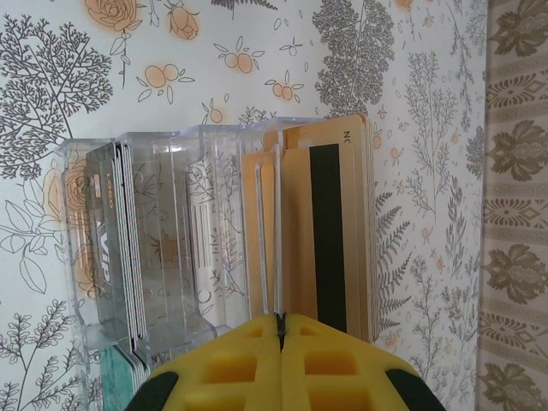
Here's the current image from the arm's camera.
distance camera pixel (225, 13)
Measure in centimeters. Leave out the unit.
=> 21.7
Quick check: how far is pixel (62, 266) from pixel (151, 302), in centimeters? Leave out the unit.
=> 5.2
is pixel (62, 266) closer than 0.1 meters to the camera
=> No
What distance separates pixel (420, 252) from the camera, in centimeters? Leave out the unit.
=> 32.8
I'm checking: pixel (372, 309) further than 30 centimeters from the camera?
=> No
